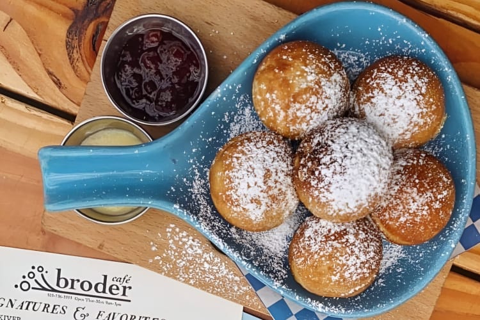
1. For my lab report, what is the width of the golden brown fried dough ball @ (254, 181)? (in cm)
5.1
2. check: width of the lingonberry jam @ (157, 75) < 7 centimeters?
yep
3. Jaw opening for the metal ramekin @ (118, 48)? (in cm)
6.1
4. Can the hand, opened 1.7 centimeters, get around the blue dish handle?
nope
